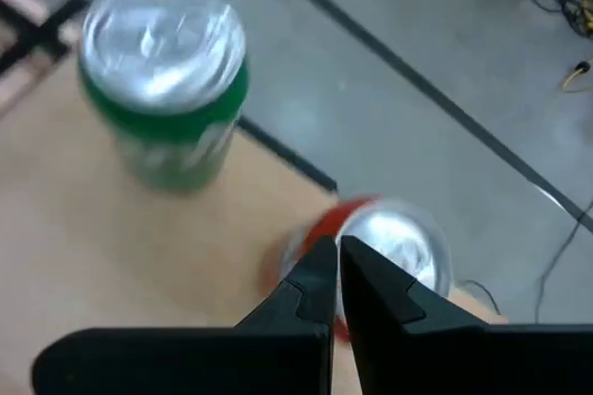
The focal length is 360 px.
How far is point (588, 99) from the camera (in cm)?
194.4
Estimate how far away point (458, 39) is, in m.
1.763
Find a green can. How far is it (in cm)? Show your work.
Pixel: (163, 72)
Opposite edges: (86, 93), (245, 93)
Size in the image = 245 − 86 = 159 px
Physical size ≈ 5.9 cm
Depth = focal length × physical size / size in the image = 360 × 5.9 / 159 = 13.4 cm
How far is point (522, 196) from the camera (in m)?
1.655
